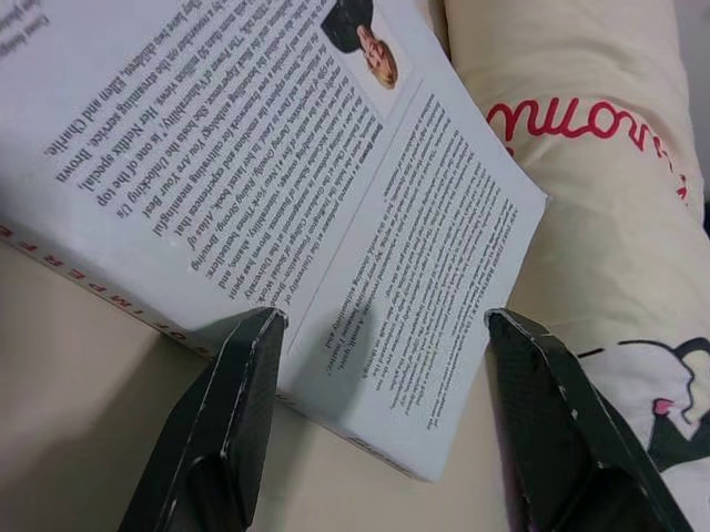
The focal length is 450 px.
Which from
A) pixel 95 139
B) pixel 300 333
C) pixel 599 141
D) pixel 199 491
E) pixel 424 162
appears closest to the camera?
pixel 199 491

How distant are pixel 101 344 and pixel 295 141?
70mm

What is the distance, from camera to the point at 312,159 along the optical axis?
0.129 metres

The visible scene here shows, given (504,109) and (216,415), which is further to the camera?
(504,109)

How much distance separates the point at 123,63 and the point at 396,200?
0.287ft

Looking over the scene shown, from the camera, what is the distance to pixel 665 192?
24.8 centimetres

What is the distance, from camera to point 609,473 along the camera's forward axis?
6.5 centimetres

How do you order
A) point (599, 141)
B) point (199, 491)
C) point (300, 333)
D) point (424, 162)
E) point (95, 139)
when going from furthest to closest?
point (599, 141) → point (424, 162) → point (300, 333) → point (95, 139) → point (199, 491)

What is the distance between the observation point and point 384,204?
14.8 centimetres

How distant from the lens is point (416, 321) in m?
0.151

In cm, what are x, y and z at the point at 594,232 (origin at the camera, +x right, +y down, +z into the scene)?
(12.2, -1.6, 23.1)

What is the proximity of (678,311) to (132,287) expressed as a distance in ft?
0.799

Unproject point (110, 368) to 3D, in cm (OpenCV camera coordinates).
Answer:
(-5.3, 2.3, 9.7)

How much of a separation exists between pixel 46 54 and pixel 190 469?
7.9 cm

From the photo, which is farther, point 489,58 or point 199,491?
point 489,58

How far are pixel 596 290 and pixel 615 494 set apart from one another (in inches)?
7.05

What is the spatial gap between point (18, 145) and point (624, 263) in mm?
243

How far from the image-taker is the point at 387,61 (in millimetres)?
157

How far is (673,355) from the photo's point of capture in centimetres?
21.6

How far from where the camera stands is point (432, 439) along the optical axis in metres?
0.148

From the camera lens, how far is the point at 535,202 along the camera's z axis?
0.230m

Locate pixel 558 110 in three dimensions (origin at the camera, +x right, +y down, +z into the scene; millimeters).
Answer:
(118, -90, 263)

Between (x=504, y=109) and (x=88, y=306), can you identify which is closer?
(x=88, y=306)
